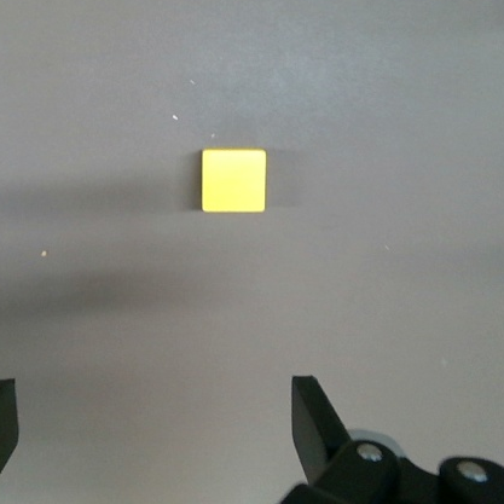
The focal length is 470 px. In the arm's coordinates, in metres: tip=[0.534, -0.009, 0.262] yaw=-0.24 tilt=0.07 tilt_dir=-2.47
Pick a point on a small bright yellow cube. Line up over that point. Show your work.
Small bright yellow cube: pixel (232, 172)
Going straight down, the gripper lands at: (182, 233)
Gap right in the picture ≈ 0.041 m
Gap up in the picture ≈ 0.058 m
Picture right, in the arm's axes = (cos(yaw), sin(yaw)) = (cos(-0.24), sin(-0.24)) = (0.971, -0.238)
Picture up, in the arm's axes = (-sin(yaw), cos(yaw)) = (0.238, 0.971)
Move = gap right × picture right + gap up × picture up = 0.041 × (0.971, -0.238) + 0.058 × (0.238, 0.971) = (0.054, 0.047) m
New position = tip + move = (0.534, -0.009) + (0.054, 0.047) = (0.588, 0.038) m
Distance to move = √(0.054² + 0.047²) = 0.072 m
Lined up already (within 0.02 m)? 0.072 ≥ 0.02, so no
